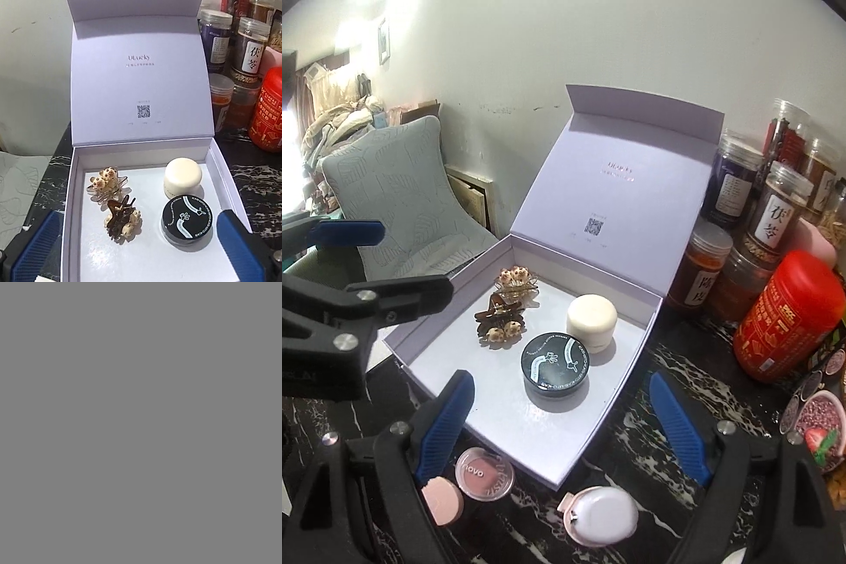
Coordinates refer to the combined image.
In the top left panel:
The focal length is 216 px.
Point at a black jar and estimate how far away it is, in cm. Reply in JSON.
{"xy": [187, 220], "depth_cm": 26.3}
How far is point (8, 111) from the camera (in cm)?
67.0
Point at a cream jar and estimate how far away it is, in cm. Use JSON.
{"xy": [183, 177], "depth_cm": 29.0}
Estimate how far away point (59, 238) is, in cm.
27.9
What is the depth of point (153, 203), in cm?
31.8
